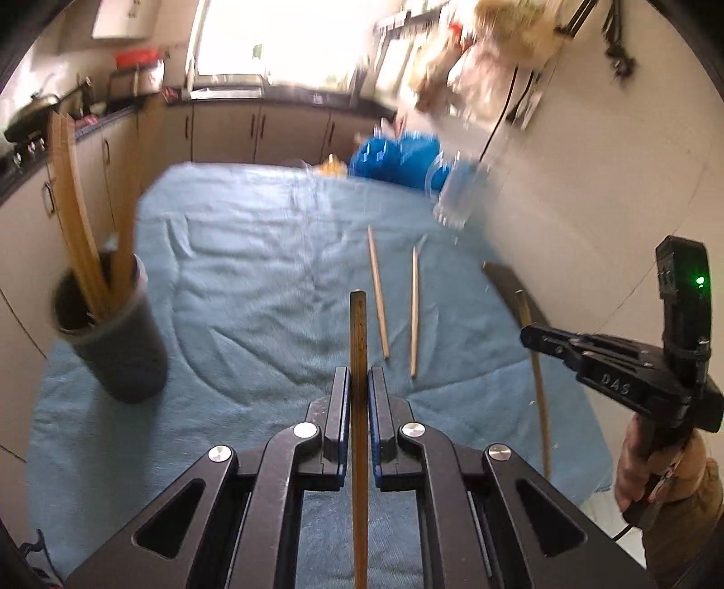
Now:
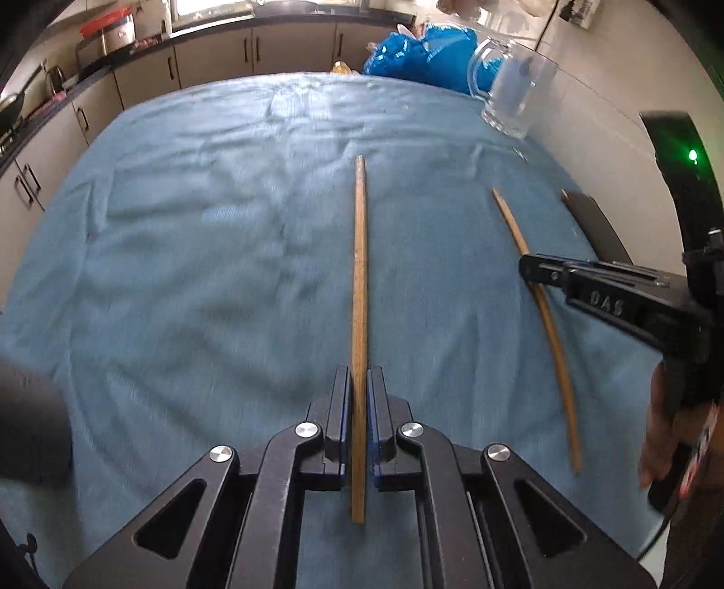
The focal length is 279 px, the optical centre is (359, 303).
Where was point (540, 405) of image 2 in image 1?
[451, 371]
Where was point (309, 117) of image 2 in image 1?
[319, 212]
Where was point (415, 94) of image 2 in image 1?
[387, 197]
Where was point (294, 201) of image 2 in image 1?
[316, 264]
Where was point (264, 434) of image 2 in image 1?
[308, 363]
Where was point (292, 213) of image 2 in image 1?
[316, 270]
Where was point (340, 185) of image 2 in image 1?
[340, 258]
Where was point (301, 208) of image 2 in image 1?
[320, 268]
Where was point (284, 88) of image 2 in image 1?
[300, 186]
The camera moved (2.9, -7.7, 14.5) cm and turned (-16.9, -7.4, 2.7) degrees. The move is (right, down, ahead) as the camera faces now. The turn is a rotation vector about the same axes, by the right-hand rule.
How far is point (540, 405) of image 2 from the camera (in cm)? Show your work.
In image 1: (451, 371)
Lens distortion: too large to triangulate
Estimated depth ~ 13.4 cm
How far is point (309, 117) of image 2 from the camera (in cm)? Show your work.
In image 1: (319, 212)
Lens distortion: too large to triangulate
Estimated depth ~ 24.0 cm
